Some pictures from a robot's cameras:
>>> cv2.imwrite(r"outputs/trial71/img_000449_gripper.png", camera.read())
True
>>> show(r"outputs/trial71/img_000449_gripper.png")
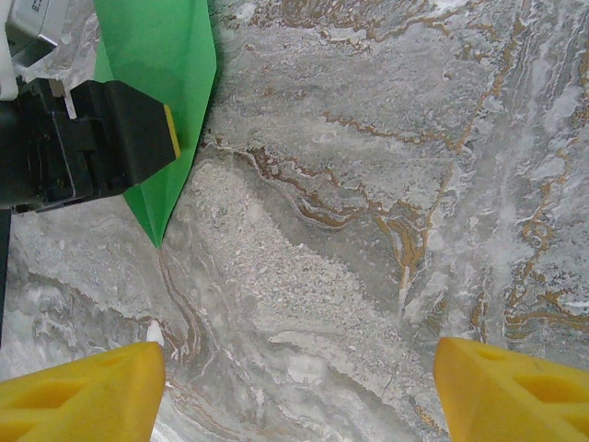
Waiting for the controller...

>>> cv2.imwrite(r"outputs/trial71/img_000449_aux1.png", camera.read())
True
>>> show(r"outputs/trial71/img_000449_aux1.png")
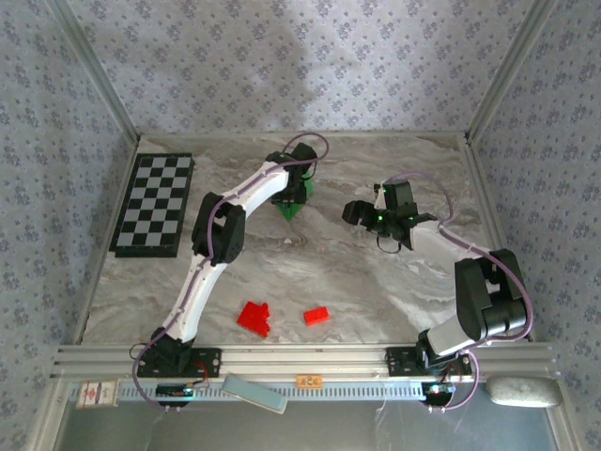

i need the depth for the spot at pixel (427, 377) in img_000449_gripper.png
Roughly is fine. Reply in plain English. 153 millimetres, roughly.
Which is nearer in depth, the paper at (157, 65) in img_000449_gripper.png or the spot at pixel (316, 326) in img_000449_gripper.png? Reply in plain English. That's the spot at pixel (316, 326) in img_000449_gripper.png.
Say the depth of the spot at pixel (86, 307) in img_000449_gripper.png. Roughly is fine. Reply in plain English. It's about 326 millimetres away.
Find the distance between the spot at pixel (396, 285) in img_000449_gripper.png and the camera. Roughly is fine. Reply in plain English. Roughly 164 millimetres from the viewpoint.
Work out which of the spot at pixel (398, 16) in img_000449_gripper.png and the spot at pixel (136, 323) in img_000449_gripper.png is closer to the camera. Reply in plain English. The spot at pixel (398, 16) in img_000449_gripper.png, I think.
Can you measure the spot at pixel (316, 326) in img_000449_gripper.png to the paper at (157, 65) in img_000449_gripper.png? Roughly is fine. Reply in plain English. The distance is about 213 millimetres.
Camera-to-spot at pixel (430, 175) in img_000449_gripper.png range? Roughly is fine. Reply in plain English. About 160 millimetres.
